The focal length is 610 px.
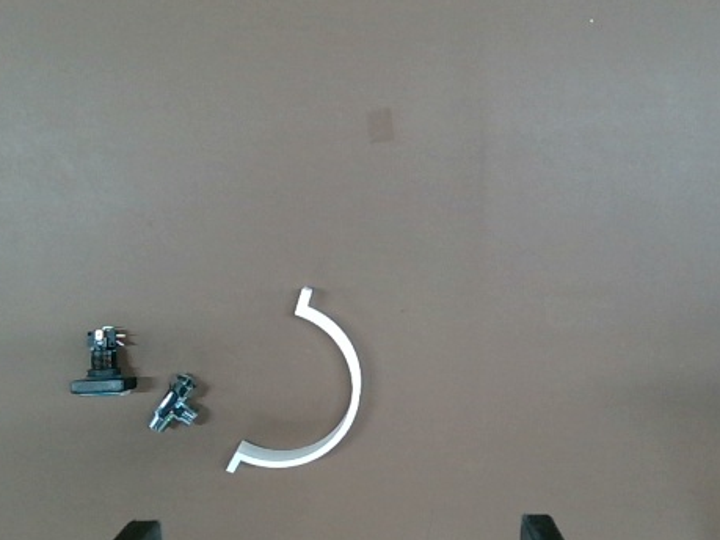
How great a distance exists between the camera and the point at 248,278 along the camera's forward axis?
23.12 inches

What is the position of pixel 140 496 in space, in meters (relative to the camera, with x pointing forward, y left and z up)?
(0.609, 0.222, -0.230)

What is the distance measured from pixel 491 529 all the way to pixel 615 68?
0.46 metres

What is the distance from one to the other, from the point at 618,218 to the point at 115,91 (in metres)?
0.48

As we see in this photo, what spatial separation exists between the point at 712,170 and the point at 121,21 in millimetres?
564

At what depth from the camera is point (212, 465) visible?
1.981 feet

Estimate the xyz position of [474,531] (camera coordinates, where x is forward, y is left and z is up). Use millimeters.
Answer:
(599, -116, -266)

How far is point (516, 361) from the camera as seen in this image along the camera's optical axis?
0.58 meters

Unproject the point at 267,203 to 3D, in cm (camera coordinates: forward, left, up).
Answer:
(58.0, 8.7, 6.2)

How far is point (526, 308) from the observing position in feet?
1.90

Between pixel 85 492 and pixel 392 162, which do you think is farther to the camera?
pixel 85 492

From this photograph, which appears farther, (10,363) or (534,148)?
(10,363)

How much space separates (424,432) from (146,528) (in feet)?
1.56

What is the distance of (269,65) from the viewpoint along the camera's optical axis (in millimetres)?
570

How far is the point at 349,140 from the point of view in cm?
57.2

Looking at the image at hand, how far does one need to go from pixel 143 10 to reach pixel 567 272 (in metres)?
0.46

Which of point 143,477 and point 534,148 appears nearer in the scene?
point 534,148

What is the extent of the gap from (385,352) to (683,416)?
0.993 ft

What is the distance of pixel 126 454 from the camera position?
1.989 feet

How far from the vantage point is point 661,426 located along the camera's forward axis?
58.2cm

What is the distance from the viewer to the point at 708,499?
586mm
